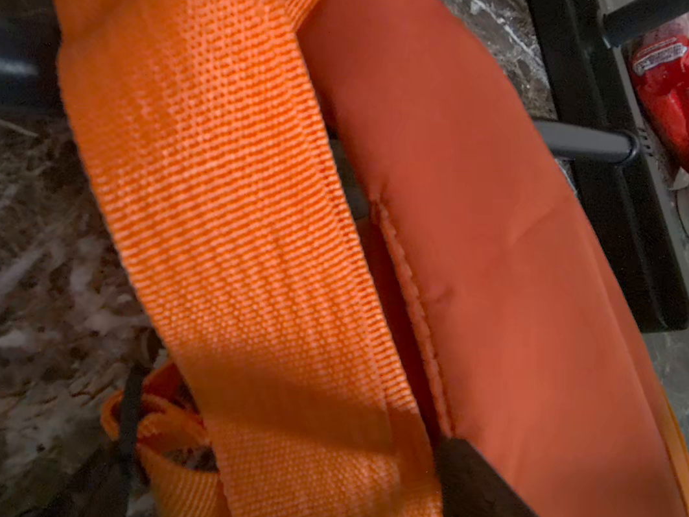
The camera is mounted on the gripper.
What distance is the surface at [484, 81] from the camera at? -> The surface at [484, 81] sits 12.5 centimetres from the camera.
How long would a straight line from the surface at [96, 152] to the surface at [9, 43] be? -> The actual distance between the surface at [96, 152] and the surface at [9, 43] is close to 3.1 centimetres.
What's the depth of the surface at [523, 515] in this frame? -> The z-distance from the camera to the surface at [523, 515] is 8.1 centimetres.
